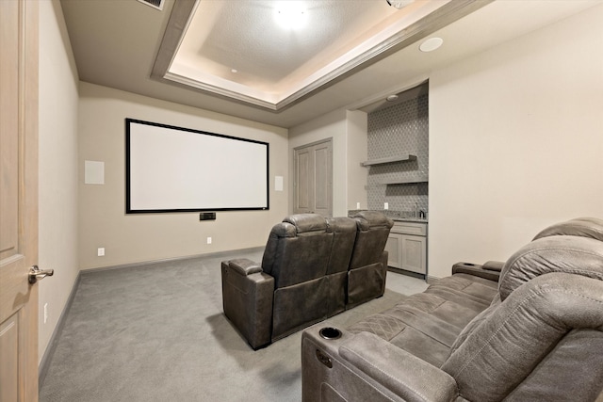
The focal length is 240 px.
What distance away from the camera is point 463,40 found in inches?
108

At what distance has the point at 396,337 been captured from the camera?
1.22 m

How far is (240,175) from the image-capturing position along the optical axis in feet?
17.5

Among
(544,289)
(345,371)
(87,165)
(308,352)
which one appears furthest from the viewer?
(87,165)

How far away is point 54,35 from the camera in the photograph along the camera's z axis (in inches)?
81.2

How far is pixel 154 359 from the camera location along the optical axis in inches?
70.1

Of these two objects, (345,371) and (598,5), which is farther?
(598,5)

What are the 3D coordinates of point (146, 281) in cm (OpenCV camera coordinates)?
(-220, 114, 346)

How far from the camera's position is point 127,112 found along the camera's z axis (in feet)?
13.3

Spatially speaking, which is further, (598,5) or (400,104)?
(400,104)

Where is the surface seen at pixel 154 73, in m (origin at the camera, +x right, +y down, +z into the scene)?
(-2.09, -1.82, 3.48)

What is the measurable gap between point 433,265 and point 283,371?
2665 millimetres

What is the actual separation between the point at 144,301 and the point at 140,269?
4.87 feet

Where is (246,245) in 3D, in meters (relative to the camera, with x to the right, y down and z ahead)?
(-1.22, 0.98, 5.40)

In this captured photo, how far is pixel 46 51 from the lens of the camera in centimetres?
184

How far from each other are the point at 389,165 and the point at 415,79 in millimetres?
1477

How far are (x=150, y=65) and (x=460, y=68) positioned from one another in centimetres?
411

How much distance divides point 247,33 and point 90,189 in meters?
3.29

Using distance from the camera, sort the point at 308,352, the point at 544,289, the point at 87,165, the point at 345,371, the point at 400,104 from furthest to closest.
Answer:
the point at 400,104, the point at 87,165, the point at 308,352, the point at 345,371, the point at 544,289

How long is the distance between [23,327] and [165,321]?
63.0 inches

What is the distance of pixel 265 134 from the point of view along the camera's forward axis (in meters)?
5.76

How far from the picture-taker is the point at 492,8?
230cm

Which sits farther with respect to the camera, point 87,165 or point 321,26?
point 87,165
